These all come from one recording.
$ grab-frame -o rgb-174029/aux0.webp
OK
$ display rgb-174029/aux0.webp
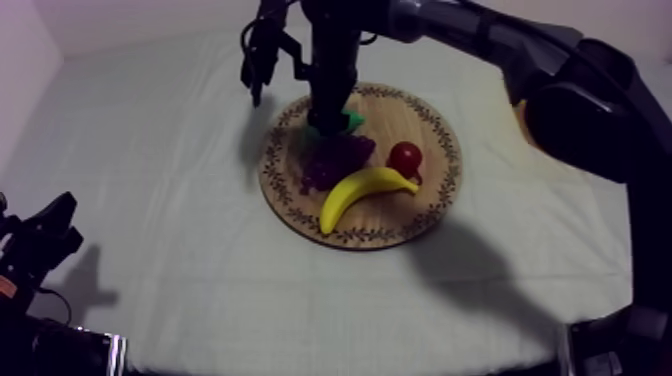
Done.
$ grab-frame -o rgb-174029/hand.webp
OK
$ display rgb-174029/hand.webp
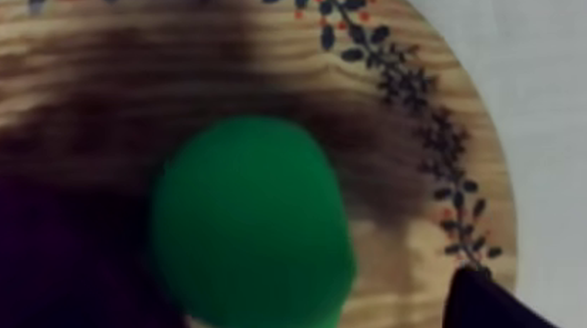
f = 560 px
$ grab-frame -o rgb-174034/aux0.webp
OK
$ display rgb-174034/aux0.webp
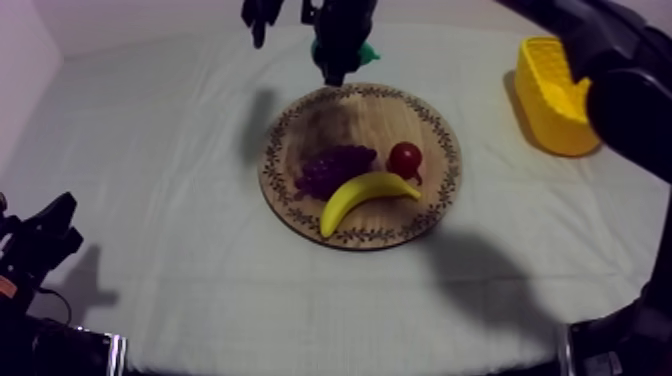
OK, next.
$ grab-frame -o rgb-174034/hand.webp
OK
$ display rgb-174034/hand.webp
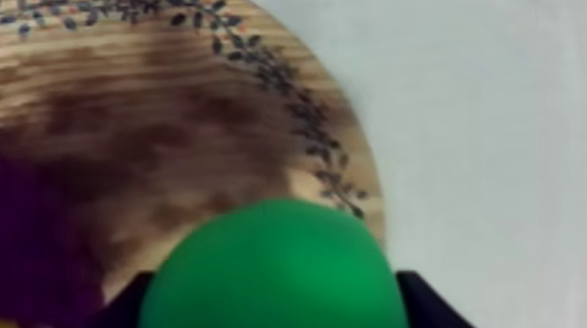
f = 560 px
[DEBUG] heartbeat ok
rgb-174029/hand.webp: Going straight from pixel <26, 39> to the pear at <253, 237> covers 93 mm.
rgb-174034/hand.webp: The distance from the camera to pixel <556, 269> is 374 mm.
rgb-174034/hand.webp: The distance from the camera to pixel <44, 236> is 213 mm.
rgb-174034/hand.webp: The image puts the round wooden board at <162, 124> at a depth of 260 mm.
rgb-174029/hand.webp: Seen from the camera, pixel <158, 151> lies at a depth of 177 mm.
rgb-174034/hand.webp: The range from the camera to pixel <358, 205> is 294 mm.
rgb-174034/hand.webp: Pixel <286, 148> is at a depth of 279 mm.
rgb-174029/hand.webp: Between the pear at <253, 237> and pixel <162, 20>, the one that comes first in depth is the pear at <253, 237>.
